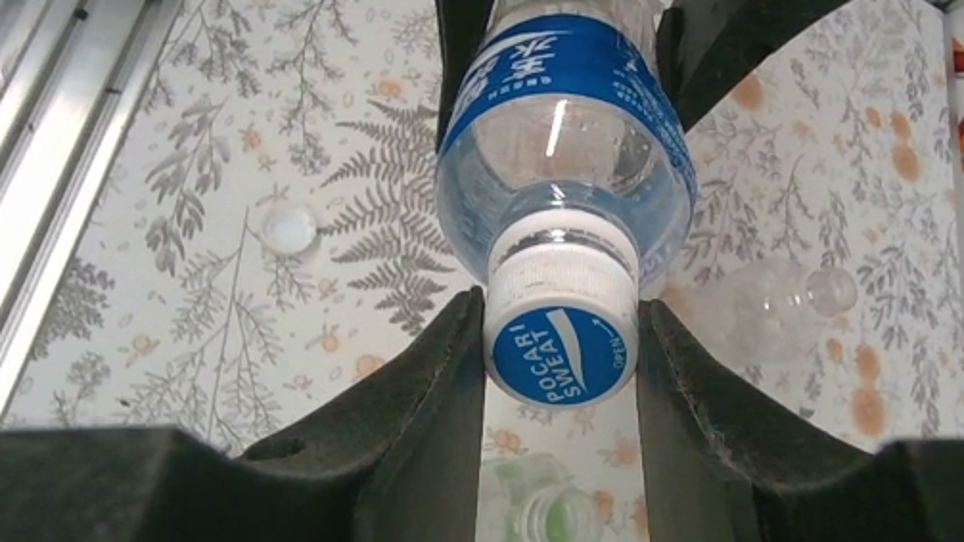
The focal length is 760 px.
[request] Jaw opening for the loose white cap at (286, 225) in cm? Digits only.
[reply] 3.0
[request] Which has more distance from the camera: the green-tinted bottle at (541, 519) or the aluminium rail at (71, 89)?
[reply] aluminium rail
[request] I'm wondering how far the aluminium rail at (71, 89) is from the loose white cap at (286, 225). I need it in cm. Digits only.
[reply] 13.6
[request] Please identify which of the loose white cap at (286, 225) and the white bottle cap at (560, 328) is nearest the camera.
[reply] white bottle cap
